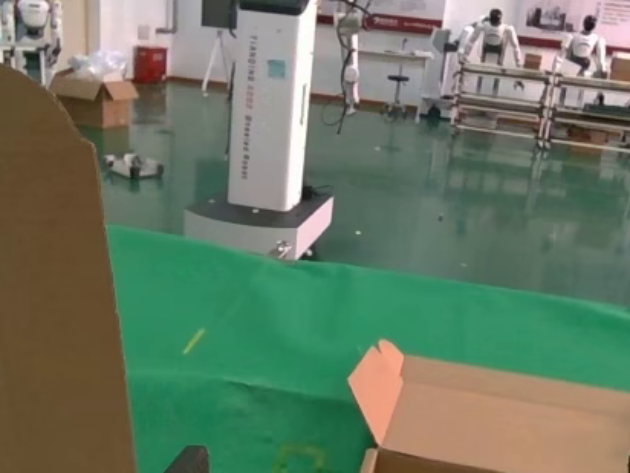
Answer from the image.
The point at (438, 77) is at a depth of 6.3 m.
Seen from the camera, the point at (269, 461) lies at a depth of 0.4 m.
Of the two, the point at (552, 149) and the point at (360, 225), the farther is the point at (552, 149).
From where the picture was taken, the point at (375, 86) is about 6.6 m away.
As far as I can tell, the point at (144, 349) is 0.6 m from the camera.
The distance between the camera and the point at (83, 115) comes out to 4.8 m.
